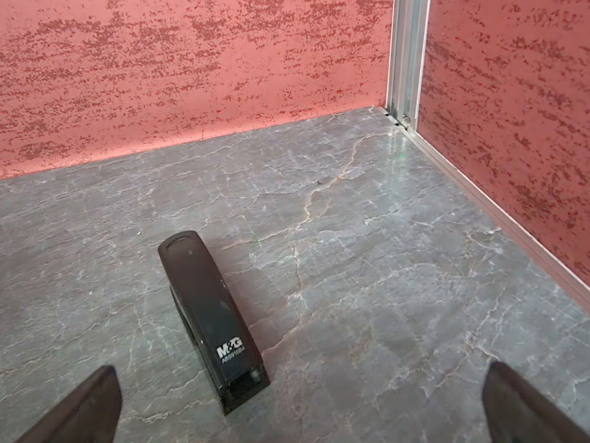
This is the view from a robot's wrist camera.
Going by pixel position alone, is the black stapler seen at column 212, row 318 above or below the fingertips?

above

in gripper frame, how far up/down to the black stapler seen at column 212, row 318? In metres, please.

down by 0.070 meters

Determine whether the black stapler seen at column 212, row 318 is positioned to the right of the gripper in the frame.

no

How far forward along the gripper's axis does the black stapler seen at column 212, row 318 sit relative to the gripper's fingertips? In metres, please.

about 0.090 meters

